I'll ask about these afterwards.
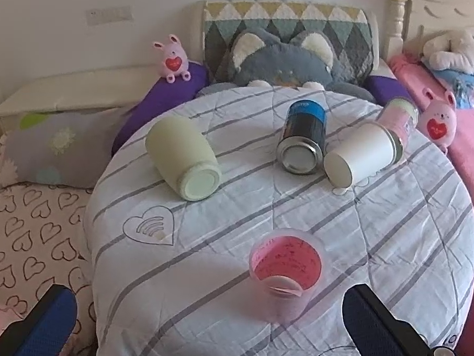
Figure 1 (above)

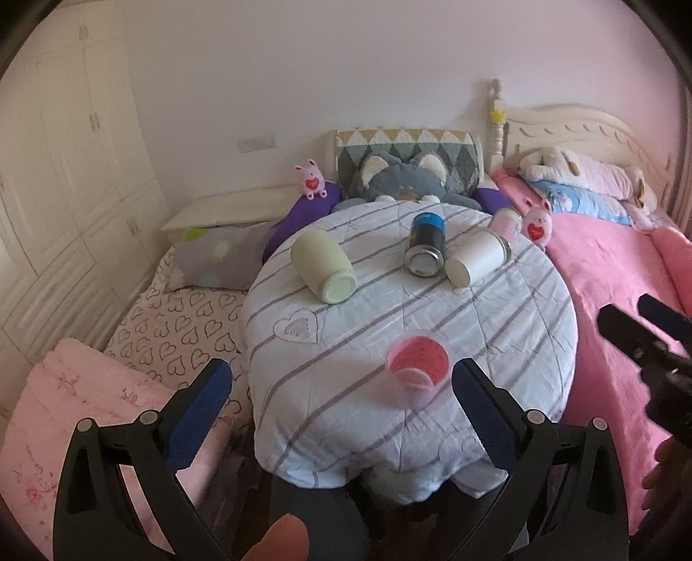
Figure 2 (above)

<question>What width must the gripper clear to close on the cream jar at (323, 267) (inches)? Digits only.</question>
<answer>2.9</answer>
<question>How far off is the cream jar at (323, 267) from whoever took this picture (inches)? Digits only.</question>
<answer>14.4</answer>
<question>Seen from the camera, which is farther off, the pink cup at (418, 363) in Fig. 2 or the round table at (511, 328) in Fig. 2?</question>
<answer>round table</answer>
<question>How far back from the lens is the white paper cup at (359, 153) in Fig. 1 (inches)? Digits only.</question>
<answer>14.9</answer>
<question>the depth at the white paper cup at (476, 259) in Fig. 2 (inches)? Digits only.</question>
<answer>14.0</answer>
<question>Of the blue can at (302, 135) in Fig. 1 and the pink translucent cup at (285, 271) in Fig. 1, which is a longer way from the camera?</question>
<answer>blue can</answer>
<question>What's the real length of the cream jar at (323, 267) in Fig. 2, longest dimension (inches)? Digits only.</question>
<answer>5.0</answer>
